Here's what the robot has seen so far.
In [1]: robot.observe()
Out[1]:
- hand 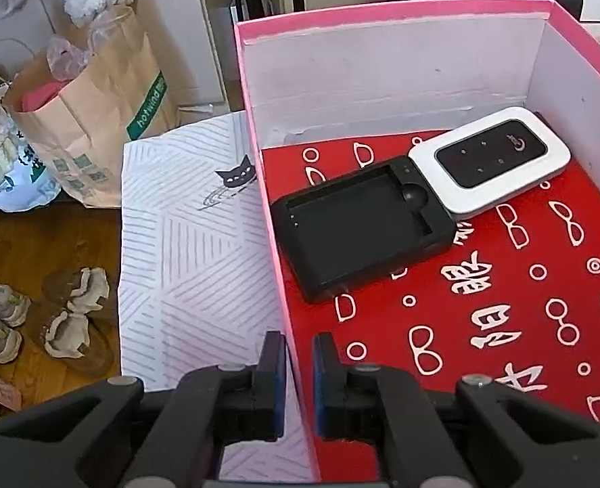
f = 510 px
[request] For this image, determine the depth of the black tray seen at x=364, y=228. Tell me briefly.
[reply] Roughly 27 cm.
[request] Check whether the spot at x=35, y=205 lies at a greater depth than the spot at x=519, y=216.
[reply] Yes
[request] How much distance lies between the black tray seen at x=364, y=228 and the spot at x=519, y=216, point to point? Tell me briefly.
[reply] Around 9 cm.
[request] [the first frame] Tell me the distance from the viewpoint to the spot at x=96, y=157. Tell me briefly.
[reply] Maybe 86 cm.
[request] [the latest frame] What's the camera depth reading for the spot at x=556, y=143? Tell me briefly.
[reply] That's 29 cm.
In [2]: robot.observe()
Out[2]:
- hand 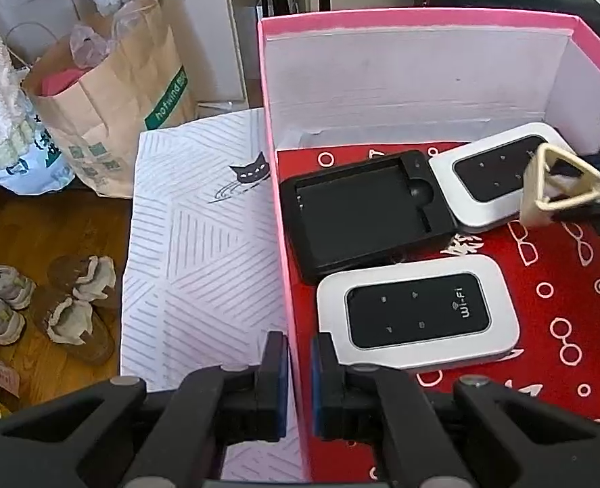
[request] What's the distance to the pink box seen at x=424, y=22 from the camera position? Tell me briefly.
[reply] Maybe 27 cm.
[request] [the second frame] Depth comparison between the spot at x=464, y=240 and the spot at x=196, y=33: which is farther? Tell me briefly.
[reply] The more distant is the spot at x=196, y=33.
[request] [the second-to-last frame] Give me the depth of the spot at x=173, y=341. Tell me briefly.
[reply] I'd say 26 cm.
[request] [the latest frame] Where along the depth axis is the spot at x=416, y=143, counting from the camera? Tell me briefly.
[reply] The spot at x=416, y=143 sits about 32 cm away.
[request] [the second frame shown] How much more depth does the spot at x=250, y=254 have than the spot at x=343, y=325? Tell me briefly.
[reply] Looks like 4 cm.
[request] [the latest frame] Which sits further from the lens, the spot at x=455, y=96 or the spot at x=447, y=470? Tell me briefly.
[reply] The more distant is the spot at x=455, y=96.
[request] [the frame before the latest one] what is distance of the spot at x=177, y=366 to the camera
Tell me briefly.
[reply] Approximately 25 cm.
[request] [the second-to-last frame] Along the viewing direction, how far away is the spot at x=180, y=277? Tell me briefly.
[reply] About 28 cm from the camera.
